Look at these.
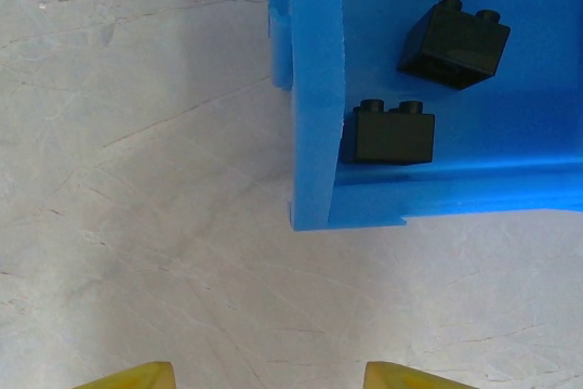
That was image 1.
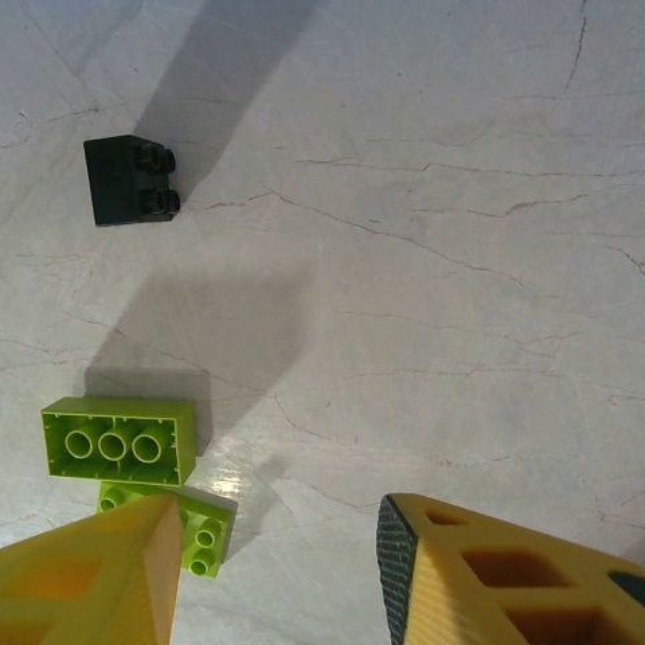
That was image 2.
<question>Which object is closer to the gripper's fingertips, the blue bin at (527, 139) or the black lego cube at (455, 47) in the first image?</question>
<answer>the black lego cube</answer>
